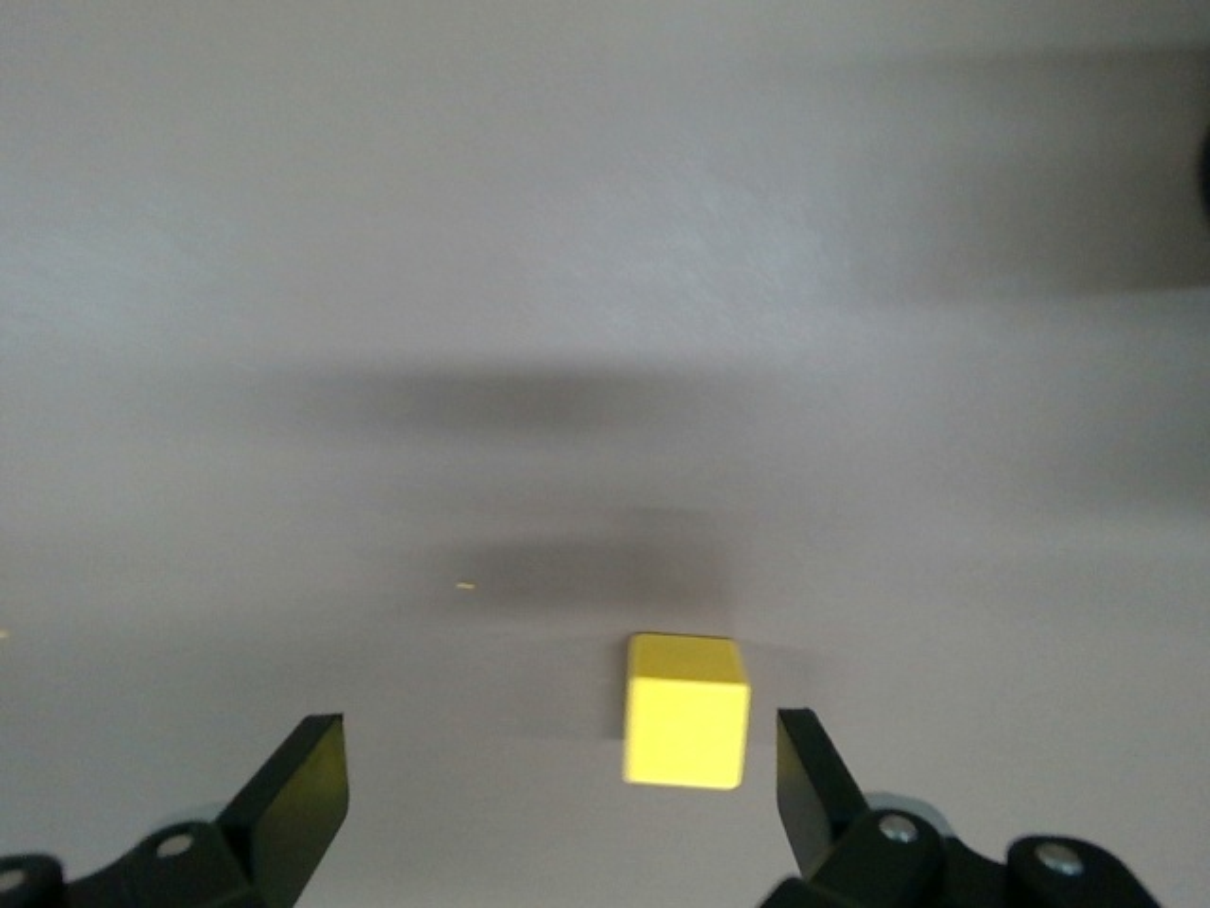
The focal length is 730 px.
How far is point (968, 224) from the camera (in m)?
0.320
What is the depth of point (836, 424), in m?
0.338
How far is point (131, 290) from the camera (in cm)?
34.0
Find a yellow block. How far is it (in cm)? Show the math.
Position in the image: (685, 710)
Edge pixels: (681, 785), (691, 636)
Apparent size = √((691 - 681)² + (785 - 636)²) = 149 px
Actual size ≈ 6.6 cm
Depth = focal length × actual size / apparent size = 730 × 6.6 / 149 = 32.3 cm
